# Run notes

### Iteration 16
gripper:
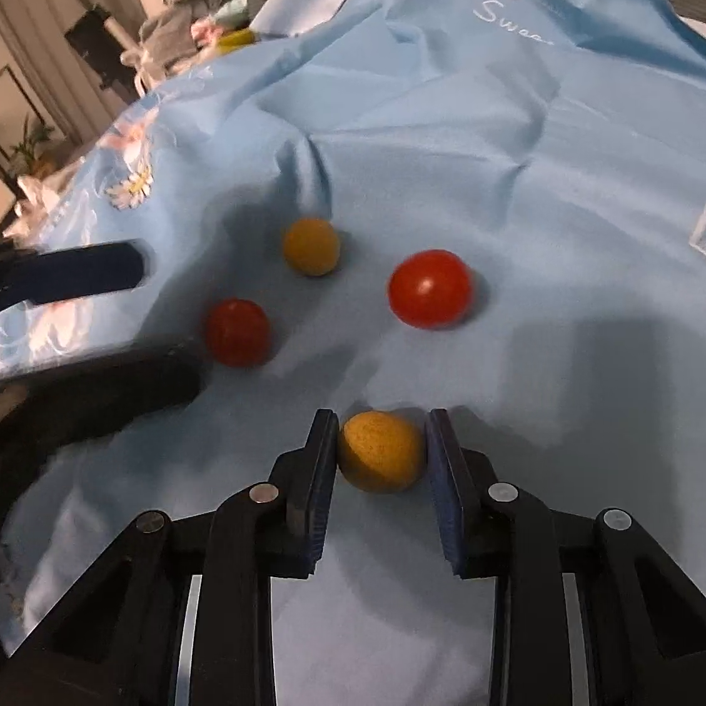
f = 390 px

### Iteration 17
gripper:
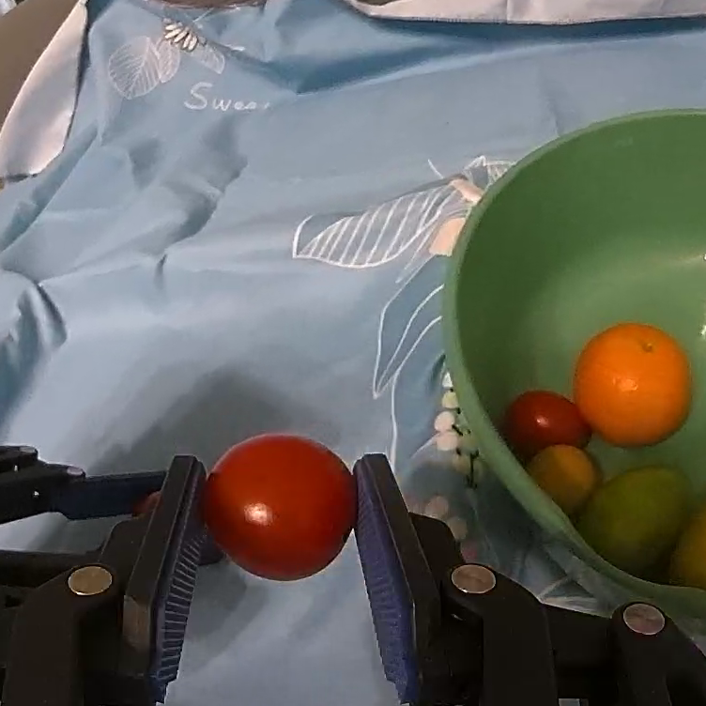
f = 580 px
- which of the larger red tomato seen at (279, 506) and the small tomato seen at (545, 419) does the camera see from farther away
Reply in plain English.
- Between the larger red tomato seen at (279, 506) and the small tomato seen at (545, 419), the more distant from the lens is the small tomato.
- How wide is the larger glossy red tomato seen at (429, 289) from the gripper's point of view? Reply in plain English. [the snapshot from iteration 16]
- For the larger glossy red tomato seen at (429, 289), the width is 0.031 metres.
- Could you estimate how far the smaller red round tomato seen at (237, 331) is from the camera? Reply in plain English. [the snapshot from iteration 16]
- The smaller red round tomato seen at (237, 331) appears at a camera distance of 0.144 metres.
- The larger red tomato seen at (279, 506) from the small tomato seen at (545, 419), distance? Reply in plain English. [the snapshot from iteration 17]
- Taking depth into account, the larger red tomato seen at (279, 506) and the small tomato seen at (545, 419) are 0.127 metres apart.
